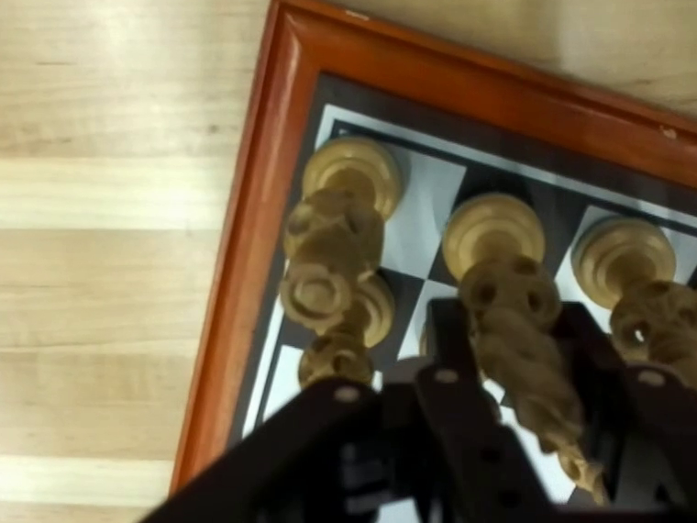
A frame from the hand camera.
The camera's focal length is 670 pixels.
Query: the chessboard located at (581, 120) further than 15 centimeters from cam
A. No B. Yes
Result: B
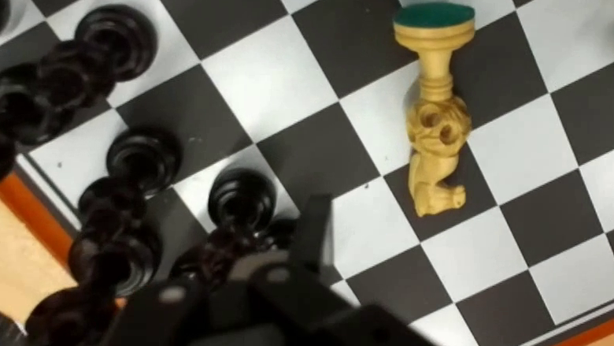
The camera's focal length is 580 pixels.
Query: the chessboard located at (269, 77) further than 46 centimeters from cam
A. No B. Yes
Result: A
